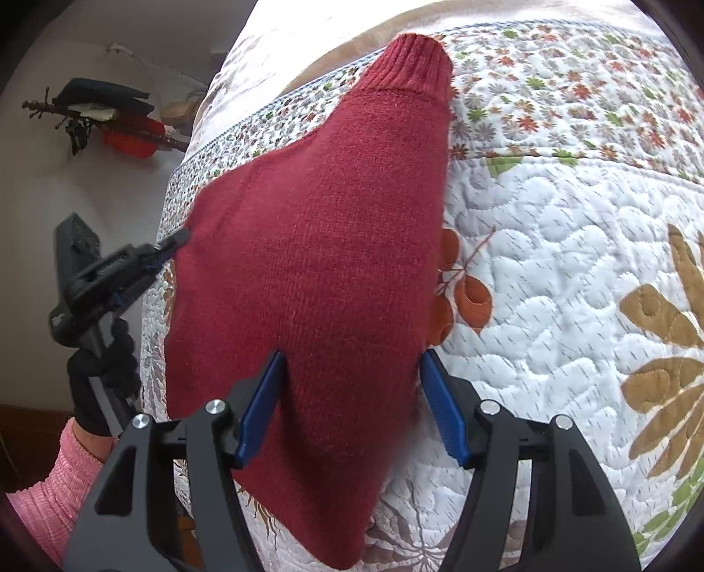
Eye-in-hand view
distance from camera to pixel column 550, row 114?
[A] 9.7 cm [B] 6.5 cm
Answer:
[A]
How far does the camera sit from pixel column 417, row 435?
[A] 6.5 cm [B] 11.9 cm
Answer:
[B]
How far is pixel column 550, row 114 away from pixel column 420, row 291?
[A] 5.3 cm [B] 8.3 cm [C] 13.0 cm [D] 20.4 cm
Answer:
[C]
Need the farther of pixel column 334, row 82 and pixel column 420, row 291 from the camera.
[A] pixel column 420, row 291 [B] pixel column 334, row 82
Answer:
[B]
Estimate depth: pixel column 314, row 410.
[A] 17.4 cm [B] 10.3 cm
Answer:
[B]
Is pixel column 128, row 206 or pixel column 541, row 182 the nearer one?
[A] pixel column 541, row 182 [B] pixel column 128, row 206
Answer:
[A]
